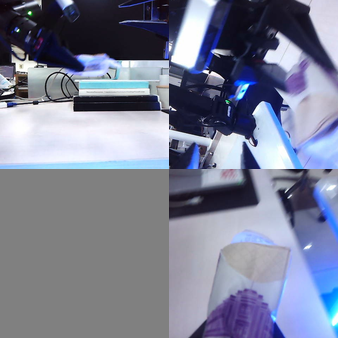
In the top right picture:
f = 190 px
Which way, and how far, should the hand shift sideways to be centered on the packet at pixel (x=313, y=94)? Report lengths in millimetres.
Right 62 millimetres
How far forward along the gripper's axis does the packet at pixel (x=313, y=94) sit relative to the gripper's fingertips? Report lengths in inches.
1.9 inches
